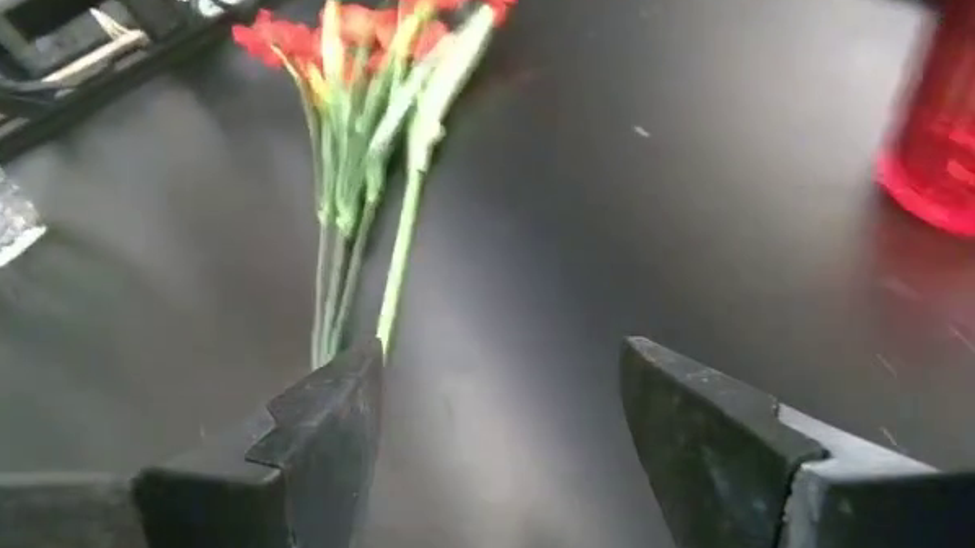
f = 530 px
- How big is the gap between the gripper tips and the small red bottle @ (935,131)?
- 14.7 centimetres.
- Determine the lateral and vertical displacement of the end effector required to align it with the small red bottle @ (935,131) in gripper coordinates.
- 12.7 centimetres to the right; 3.9 centimetres up.
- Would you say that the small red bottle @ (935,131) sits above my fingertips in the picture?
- Yes.
